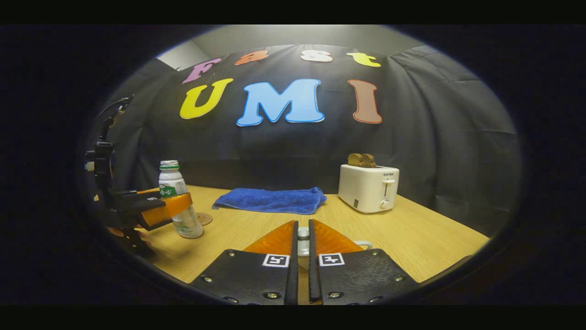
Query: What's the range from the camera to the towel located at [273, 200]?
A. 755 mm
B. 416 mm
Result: B.
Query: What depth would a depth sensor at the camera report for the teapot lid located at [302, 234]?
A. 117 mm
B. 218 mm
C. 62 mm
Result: A.
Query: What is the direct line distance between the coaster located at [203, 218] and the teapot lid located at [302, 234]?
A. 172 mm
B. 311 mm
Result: B.
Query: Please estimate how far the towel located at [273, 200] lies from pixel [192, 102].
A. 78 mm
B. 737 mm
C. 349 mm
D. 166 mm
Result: B.
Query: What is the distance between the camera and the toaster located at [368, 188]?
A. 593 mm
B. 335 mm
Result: B.
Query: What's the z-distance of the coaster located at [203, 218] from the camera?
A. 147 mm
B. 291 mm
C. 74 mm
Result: B.
